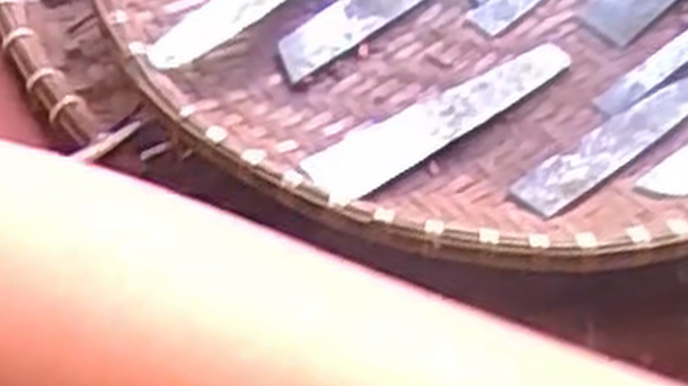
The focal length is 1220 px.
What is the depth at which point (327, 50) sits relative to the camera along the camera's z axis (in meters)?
0.48

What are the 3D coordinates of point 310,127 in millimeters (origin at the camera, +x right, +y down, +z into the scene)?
(-13, -25, 465)

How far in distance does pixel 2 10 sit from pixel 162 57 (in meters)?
0.12

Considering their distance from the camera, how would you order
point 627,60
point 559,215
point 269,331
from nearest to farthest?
point 269,331 < point 559,215 < point 627,60

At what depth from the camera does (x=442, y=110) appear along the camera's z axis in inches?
18.46

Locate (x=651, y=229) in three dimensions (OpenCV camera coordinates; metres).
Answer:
(0.104, 0.013, 0.418)

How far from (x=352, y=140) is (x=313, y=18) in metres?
0.06

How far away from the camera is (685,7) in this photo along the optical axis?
0.51 metres

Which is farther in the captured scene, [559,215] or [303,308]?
[559,215]

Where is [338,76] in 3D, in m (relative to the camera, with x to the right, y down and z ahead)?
(-0.002, -0.046, 0.480)

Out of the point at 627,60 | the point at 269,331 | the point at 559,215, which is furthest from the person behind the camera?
the point at 627,60

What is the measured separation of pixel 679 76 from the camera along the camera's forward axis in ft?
1.60

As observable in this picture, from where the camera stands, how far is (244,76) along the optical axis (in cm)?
47.7

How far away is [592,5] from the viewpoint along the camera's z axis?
0.51 metres

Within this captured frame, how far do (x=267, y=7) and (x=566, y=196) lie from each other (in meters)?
0.14

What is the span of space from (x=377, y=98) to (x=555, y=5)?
0.293 feet

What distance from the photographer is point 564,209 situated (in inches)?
17.60

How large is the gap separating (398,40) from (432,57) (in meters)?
0.02

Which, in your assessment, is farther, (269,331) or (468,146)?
(468,146)

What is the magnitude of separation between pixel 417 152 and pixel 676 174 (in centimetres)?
9.6

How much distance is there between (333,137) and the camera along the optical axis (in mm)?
462

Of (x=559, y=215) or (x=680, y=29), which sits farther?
(x=680, y=29)

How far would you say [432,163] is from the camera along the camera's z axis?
453 mm
